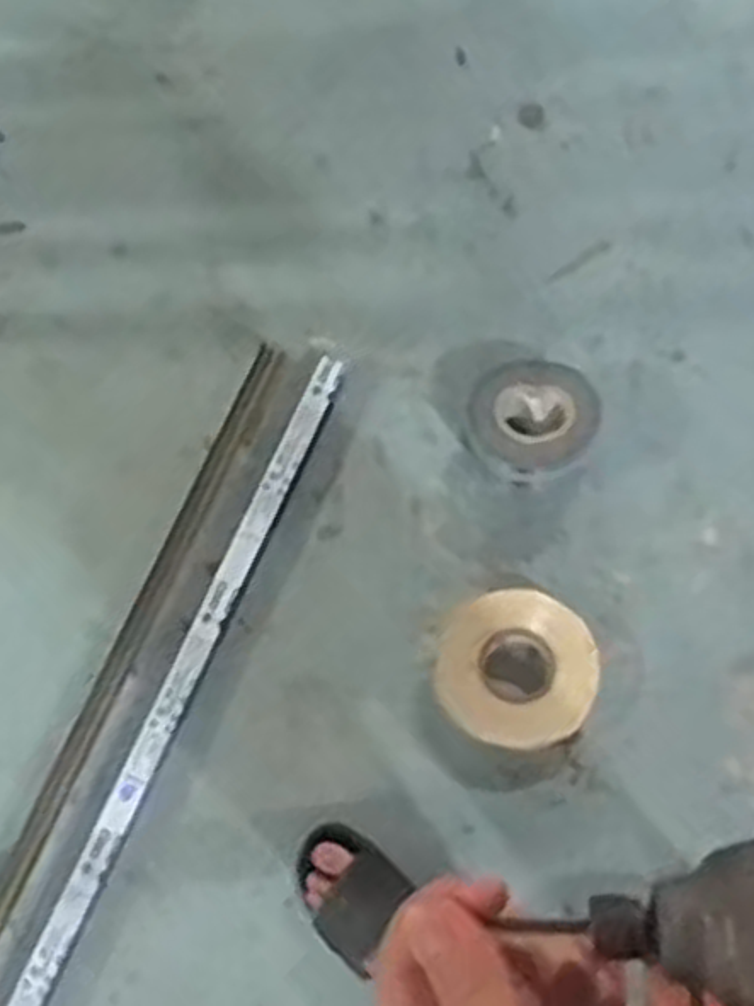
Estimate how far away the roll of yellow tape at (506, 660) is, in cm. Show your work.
Opposite edges: (432, 669), (601, 669)
Physical size ~ 20.5 cm
Size in the image = 601 - 432 = 169 px
Focal length ~ 1200 px
Depth = focal length * physical size / size in the image = 1200 * 20.5 / 169 = 145.6 cm
